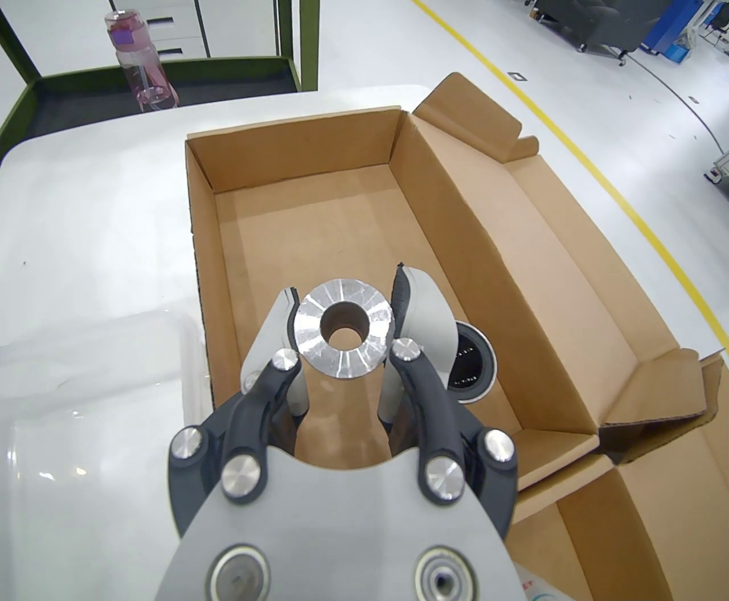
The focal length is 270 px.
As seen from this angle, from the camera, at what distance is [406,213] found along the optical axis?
29.8 centimetres

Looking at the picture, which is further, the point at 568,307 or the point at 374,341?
the point at 568,307

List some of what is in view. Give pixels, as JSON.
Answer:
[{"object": "silver metal ring", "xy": [371, 347]}]

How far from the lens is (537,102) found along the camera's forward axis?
1655mm

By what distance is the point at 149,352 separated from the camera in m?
0.219

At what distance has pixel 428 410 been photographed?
0.071m

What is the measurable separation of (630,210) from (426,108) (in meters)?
1.717

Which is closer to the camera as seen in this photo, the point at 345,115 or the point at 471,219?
the point at 471,219

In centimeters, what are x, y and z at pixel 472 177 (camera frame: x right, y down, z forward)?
(11.8, -11.3, 26.5)

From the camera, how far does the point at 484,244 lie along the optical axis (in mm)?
217

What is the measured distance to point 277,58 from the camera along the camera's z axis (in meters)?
0.685

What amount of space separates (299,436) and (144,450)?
113 millimetres

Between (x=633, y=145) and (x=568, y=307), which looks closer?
(x=568, y=307)

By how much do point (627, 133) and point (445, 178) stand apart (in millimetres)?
2525

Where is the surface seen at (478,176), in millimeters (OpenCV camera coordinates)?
(129, -120, 276)

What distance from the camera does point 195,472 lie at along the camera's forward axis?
0.208ft

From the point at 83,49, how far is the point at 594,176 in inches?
125.53

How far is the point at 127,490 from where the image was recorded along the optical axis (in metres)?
0.181
